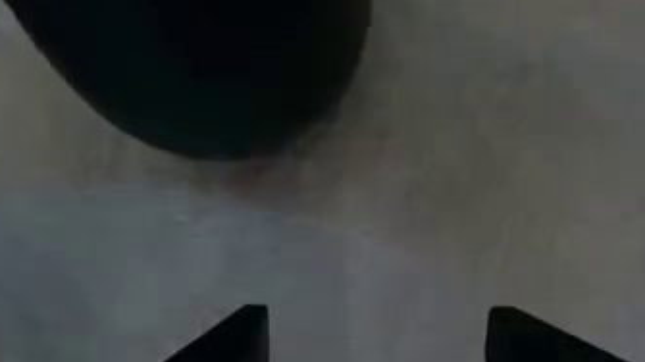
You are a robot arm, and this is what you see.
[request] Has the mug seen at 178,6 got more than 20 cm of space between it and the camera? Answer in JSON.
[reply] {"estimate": false}
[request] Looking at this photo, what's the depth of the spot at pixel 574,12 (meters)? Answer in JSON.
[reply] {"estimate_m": 0.230}
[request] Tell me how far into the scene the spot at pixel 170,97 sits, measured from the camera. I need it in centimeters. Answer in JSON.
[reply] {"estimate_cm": 17.6}
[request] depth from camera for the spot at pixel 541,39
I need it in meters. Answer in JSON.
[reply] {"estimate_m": 0.229}
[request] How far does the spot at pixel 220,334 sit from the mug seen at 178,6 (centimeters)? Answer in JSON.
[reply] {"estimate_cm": 9.3}
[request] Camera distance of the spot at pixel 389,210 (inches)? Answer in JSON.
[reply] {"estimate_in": 8.6}
